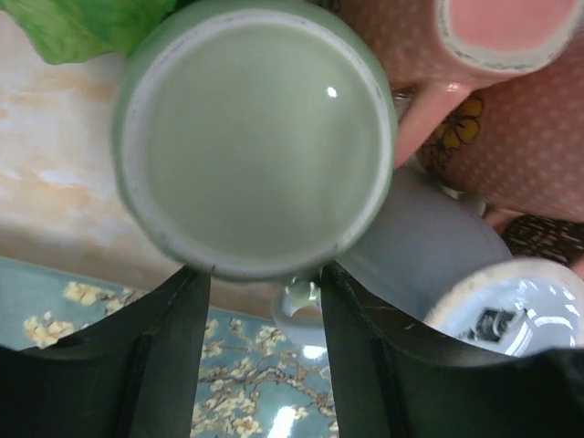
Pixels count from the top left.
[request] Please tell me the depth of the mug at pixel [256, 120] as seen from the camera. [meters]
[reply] 0.102 metres
